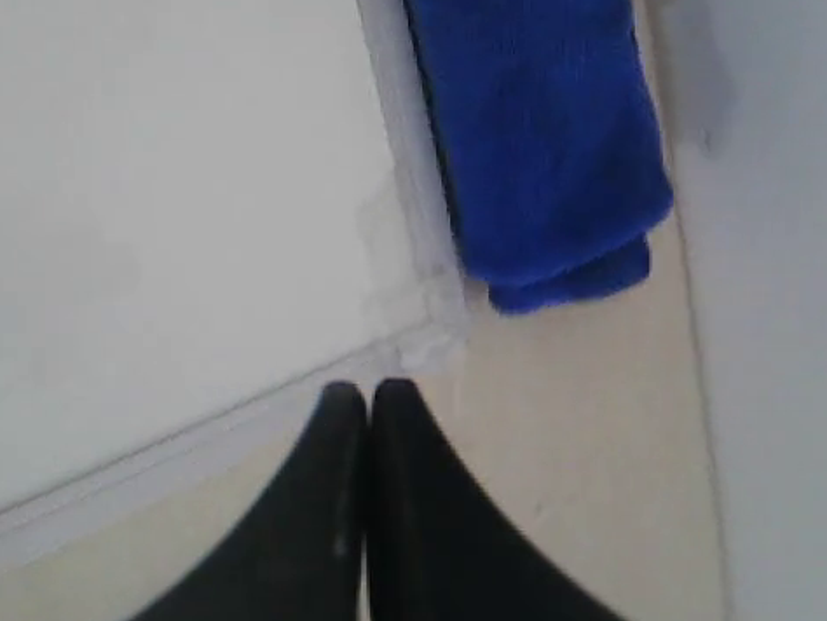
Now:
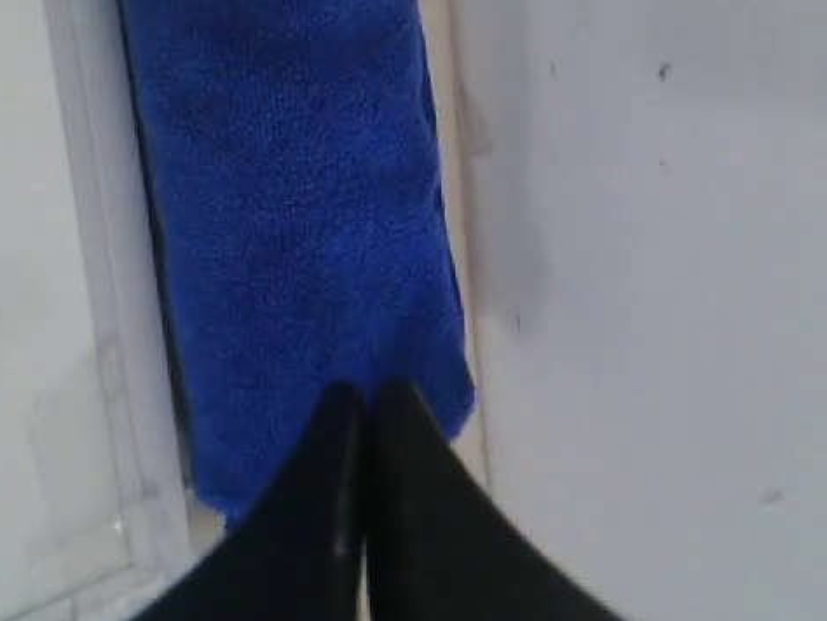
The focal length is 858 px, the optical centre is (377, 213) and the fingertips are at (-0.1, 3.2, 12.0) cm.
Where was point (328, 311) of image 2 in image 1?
[555, 126]
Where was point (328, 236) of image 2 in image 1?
[551, 68]
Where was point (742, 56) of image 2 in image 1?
out of view
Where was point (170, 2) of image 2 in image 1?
out of view
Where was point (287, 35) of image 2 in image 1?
out of view
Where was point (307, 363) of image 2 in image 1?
[543, 166]
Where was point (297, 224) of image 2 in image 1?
[527, 61]
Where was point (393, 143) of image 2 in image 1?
out of view
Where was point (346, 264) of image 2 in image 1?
[566, 88]
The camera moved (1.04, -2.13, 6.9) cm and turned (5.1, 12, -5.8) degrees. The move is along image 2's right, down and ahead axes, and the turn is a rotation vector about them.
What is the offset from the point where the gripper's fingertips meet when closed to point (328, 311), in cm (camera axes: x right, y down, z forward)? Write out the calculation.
Match in image 1: (555, 126)
Lens distortion: small
Corrected for the turn = (555, 126) rotated by (-5.1, -12, 5.8) degrees = (376, 213)
Parallax in y = 213 - 311 = -98 px
Pixels from centre = 213 - 213 = 0 px
Depth = (focal length * move down - pixels from centre * move ahead) / parallax = (858 * (-2.13) - 0 * 6.9) / (-98) = (-1827.54 - 0) / (-98) = -1827.54 / (-98) = 18.6 cm
Right of the camera = (x - centre x) * depth / focal length = (328 - 377) * 18.6 / 858 = -1.1 cm
Down from the camera = (y - centre y) * depth / focal length = (311 - 213) * 18.6 / 858 = 2.1 cm
Offset = (right, down, depth) - fingertips = (-1.1, 2.1, 18.6) - (-0.1, 3.2, 12.0) = (-1.0, -1.1, 6.6) cm
Between the fingers? no
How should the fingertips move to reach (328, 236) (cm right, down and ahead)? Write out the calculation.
Match in image 1: (551, 68)
Lens distortion: small
Corrected for the turn = (551, 68) rotated by (-5.1, -12, 5.8) degrees = (378, 157)
Parallax in y = 157 - 236 = -79 px
Pixels from centre = 157 - 213 = -56 px
Depth = (focal length * move down - pixels from centre * move ahead) / parallax = (858 * (-2.13) - (-56) * 6.9) / (-79) = (-1827.54 - (-386.4)) / (-79) = -1441.14 / (-79) = 18.2 cm
Right of the camera = (x - centre x) * depth / focal length = (328 - 377) * 18.2 / 858 = -1.0 cm
Down from the camera = (y - centre y) * depth / focal length = (236 - 213) * 18.2 / 858 = 0.5 cm
Offset = (right, down, depth) - fingertips = (-1.0, 0.5, 18.2) - (-0.1, 3.2, 12.0) = (-0.9, -2.7, 6.2) cm
Between the fingers? no
